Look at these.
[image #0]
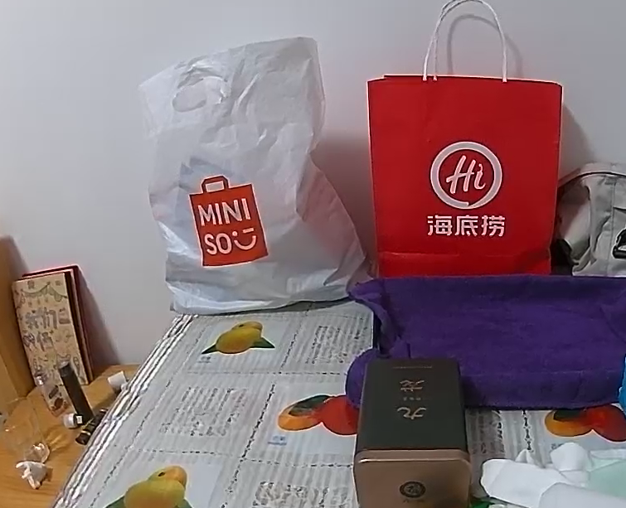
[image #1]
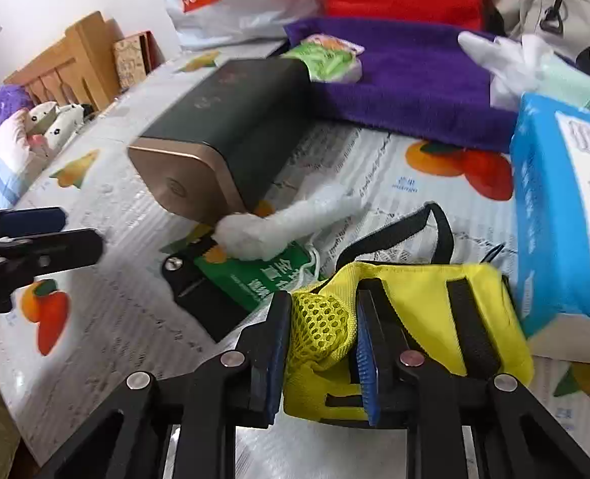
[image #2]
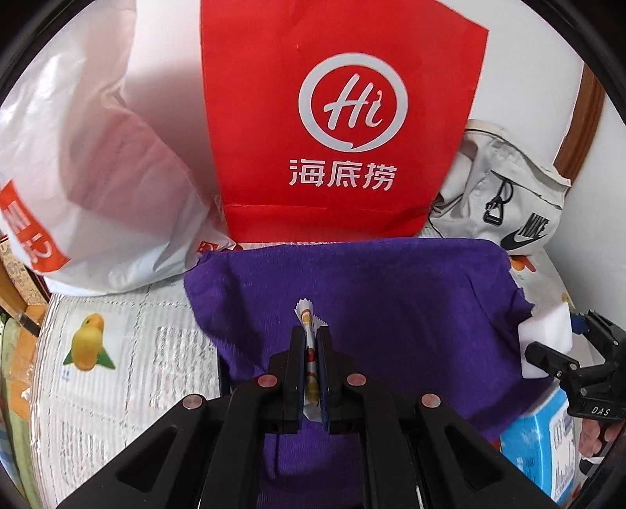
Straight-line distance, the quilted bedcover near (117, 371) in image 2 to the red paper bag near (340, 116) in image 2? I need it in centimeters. about 28.7 cm
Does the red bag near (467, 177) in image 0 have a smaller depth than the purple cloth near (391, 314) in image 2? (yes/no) no
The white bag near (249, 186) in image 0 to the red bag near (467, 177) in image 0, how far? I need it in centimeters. about 25.3 cm
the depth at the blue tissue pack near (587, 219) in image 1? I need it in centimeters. about 8.8 cm
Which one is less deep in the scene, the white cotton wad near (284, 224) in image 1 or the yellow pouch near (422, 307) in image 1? the yellow pouch
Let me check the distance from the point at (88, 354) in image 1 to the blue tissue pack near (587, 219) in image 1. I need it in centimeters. about 28.0 cm
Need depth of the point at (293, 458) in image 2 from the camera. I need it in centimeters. about 13.4 cm
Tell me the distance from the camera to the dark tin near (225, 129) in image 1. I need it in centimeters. about 15.7 cm
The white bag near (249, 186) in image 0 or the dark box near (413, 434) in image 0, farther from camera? the white bag
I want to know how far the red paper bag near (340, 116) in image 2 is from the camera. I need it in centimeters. about 15.4 cm
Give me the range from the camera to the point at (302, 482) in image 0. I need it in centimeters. about 38.0 cm
